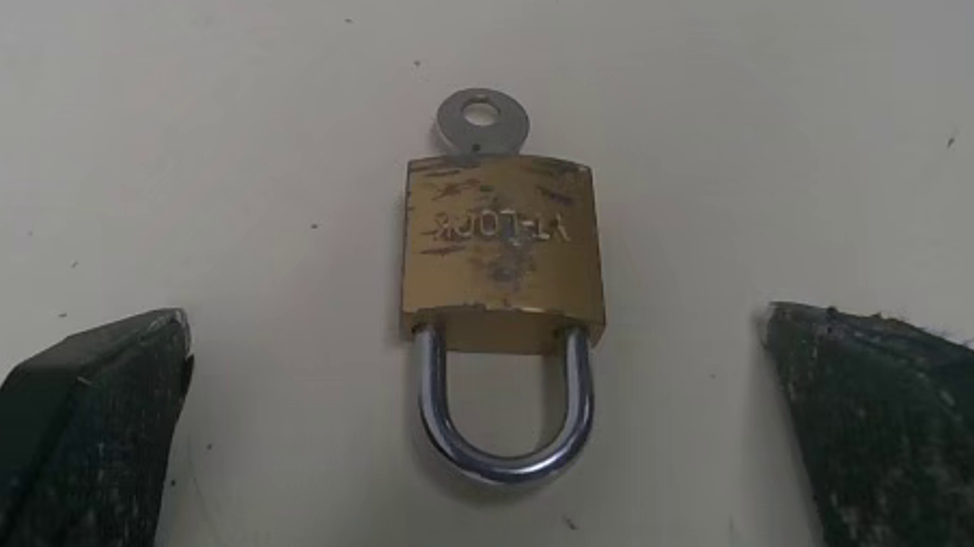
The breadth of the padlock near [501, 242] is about 2 cm.
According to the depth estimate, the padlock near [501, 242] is 10 cm from the camera.
